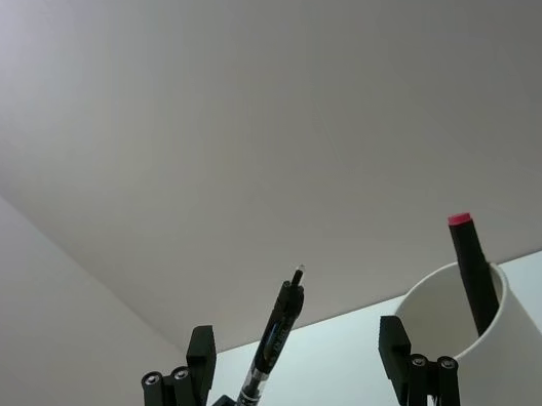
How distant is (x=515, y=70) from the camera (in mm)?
310

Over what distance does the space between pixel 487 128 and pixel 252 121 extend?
24.1cm

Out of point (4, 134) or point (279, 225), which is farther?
point (4, 134)

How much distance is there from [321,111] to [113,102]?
0.294m

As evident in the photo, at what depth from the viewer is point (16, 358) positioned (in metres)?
0.760

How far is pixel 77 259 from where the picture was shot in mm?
922

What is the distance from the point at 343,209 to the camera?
0.477 metres

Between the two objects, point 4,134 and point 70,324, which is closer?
point 4,134

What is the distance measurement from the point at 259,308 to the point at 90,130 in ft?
1.276

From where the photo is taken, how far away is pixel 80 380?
804 mm

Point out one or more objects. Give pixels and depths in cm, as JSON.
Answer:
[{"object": "pen holder", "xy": [516, 378], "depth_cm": 21.9}]

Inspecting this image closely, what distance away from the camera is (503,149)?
350 millimetres

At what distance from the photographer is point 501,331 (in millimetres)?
212

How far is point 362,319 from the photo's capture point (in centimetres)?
54.9

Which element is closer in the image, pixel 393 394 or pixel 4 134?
pixel 393 394

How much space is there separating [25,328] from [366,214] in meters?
0.704

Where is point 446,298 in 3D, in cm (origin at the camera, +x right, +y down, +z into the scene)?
(12.8, 7.0, 28.8)

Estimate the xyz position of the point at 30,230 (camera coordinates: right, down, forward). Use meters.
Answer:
(-0.500, 0.057, 0.854)
